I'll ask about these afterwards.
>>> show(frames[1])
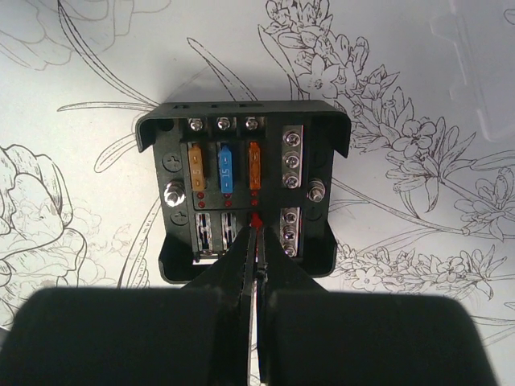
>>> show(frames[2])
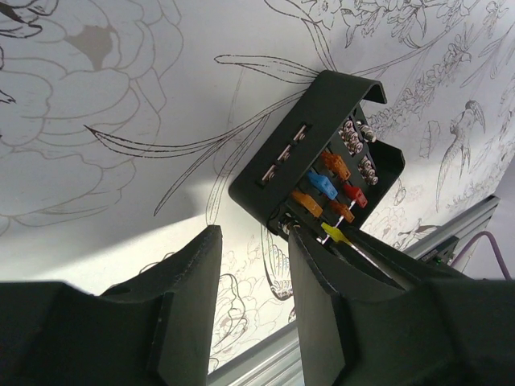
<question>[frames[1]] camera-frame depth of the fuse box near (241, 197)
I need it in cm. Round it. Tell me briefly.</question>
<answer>About 15 cm from the camera.</answer>
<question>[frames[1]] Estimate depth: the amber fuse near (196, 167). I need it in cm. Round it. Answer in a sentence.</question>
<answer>The amber fuse near (196, 167) sits about 14 cm away.</answer>
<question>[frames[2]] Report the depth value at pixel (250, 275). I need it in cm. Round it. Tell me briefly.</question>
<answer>Maybe 21 cm.</answer>
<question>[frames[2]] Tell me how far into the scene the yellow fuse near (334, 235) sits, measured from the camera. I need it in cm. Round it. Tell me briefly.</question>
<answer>Around 18 cm.</answer>
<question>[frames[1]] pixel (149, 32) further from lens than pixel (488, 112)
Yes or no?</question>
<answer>No.</answer>
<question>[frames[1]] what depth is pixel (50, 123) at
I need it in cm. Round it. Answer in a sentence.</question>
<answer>I'd estimate 15 cm.</answer>
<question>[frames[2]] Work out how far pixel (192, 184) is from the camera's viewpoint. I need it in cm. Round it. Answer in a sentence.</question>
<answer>I'd estimate 15 cm.</answer>
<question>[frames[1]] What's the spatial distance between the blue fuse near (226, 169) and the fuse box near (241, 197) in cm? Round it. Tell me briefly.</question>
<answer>Just about 2 cm.</answer>
